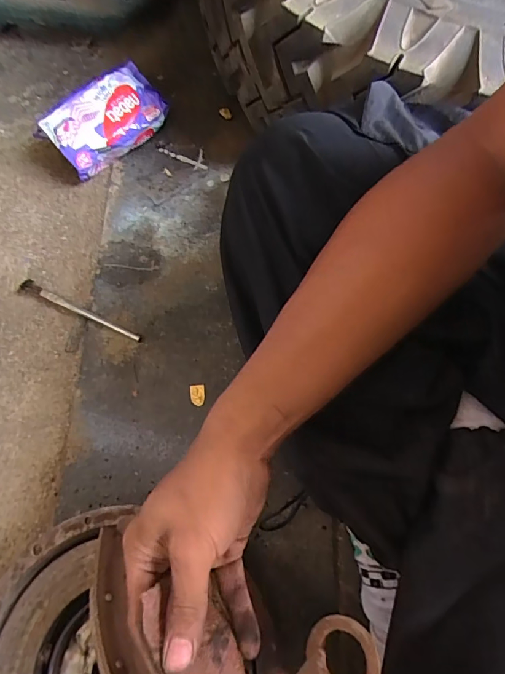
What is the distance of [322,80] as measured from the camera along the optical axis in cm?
41.9

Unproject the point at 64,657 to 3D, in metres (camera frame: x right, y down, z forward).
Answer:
(-0.167, 0.284, 0.380)

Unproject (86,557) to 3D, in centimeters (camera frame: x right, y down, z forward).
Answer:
(-14.9, 19.8, 38.5)

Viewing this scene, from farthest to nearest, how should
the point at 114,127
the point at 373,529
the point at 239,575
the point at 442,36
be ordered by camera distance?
the point at 114,127, the point at 442,36, the point at 373,529, the point at 239,575

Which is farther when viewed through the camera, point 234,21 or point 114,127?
point 114,127

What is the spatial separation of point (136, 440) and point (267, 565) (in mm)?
188

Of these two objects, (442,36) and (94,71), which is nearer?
(442,36)

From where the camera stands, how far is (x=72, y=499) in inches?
17.79

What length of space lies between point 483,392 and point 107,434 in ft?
1.23

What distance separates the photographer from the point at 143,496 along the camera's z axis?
0.45m

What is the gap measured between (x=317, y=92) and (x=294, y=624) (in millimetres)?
518

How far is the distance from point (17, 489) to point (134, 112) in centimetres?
47.7

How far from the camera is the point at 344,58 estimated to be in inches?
15.89

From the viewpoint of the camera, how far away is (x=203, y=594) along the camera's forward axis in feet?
0.81

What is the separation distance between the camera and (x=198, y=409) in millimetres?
478

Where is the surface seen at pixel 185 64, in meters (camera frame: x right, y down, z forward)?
(-0.100, -0.407, 0.640)

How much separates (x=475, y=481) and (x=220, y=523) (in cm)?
19.1

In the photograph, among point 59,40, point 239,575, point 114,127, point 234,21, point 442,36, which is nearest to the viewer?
point 239,575

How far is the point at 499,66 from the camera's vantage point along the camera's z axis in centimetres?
36.7

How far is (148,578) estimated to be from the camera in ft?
0.86

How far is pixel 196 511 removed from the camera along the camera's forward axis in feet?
0.81

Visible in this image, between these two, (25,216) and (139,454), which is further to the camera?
(25,216)

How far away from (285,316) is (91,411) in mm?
299
